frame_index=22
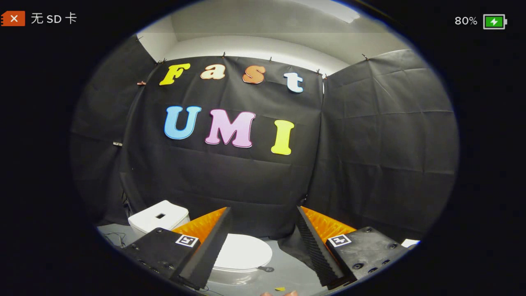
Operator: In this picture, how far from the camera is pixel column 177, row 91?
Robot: 87 centimeters
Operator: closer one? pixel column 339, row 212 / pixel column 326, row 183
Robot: Pixel column 339, row 212
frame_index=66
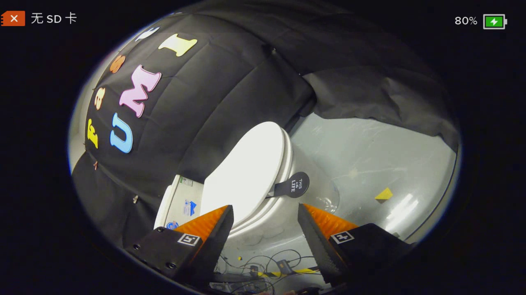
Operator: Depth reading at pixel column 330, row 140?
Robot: 69 centimeters
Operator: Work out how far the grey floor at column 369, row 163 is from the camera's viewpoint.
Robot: 46 centimeters
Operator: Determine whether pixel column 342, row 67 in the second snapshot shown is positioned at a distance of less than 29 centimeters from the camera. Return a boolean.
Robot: False
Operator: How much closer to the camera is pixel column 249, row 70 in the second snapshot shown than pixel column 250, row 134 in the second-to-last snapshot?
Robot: 39 centimeters
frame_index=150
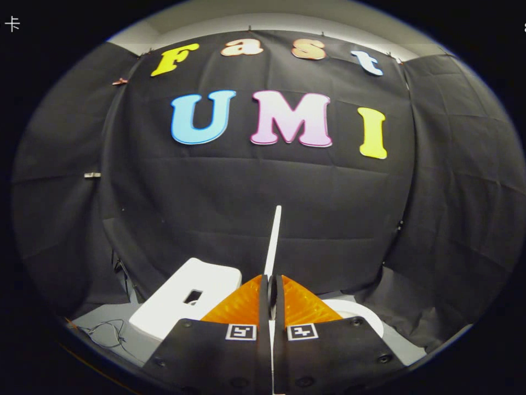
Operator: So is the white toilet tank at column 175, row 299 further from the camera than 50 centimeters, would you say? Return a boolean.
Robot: False
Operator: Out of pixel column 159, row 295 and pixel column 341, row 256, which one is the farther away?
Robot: Pixel column 341, row 256
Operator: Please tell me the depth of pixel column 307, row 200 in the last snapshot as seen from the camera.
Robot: 77 centimeters
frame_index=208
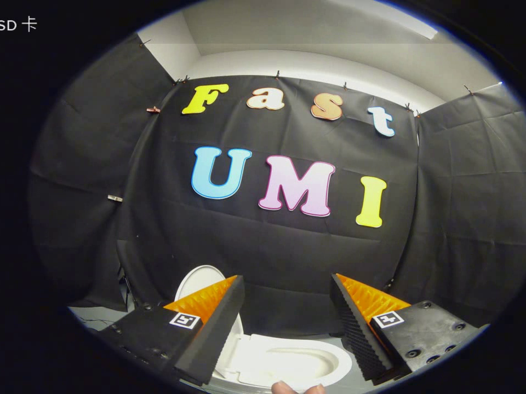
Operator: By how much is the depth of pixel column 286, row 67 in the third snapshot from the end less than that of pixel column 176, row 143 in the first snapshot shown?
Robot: 20 centimeters
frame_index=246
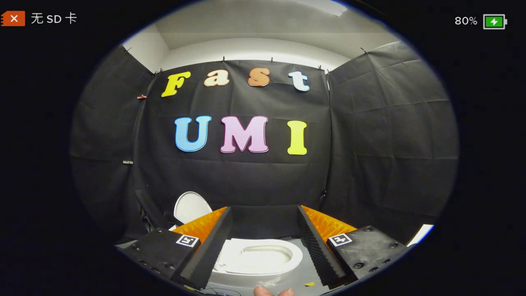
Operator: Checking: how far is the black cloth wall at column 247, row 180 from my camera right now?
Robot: 96 centimeters
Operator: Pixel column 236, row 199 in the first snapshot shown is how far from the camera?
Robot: 95 centimeters
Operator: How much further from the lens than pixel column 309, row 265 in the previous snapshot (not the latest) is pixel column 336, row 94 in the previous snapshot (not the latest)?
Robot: 17 centimeters
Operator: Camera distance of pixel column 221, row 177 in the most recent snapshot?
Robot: 94 centimeters
